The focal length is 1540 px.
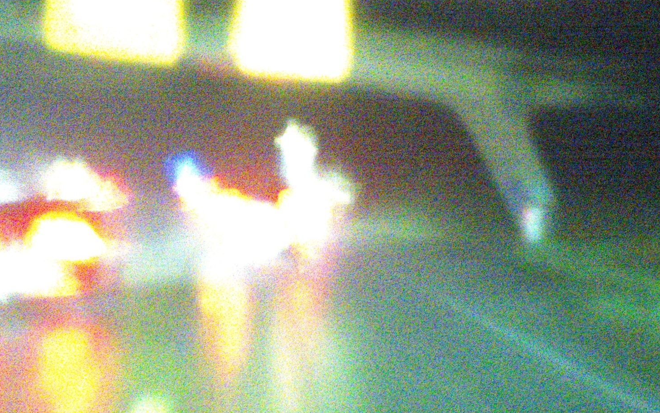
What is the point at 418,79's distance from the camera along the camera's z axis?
5027 cm

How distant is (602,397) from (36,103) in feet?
114

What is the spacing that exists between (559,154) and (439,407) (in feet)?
139

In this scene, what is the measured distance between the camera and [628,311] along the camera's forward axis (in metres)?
18.6

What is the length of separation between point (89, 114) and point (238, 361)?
8.69m

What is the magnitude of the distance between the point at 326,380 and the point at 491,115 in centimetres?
1143

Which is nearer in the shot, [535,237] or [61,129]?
[61,129]

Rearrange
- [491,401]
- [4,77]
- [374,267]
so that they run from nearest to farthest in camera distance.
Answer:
1. [491,401]
2. [4,77]
3. [374,267]

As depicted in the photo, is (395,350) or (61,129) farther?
(395,350)

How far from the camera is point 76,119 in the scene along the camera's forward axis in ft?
145

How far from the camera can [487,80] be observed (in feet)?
169

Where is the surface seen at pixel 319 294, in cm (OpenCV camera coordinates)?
(-33, 266, 4676)

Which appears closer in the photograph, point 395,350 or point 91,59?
point 91,59

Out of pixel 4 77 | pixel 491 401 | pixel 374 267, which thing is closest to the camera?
pixel 491 401

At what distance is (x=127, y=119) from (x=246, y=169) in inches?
147

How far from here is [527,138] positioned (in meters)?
51.9

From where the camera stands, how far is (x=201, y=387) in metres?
45.6

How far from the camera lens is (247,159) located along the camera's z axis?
46.3 meters

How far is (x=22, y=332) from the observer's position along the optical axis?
17365 mm

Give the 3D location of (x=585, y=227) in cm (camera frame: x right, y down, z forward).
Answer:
(660, 53, 3957)

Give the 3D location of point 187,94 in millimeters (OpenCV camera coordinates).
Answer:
(-4158, -3247, 44848)

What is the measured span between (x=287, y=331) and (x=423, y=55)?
9.32 m

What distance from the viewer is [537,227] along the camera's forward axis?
46155mm
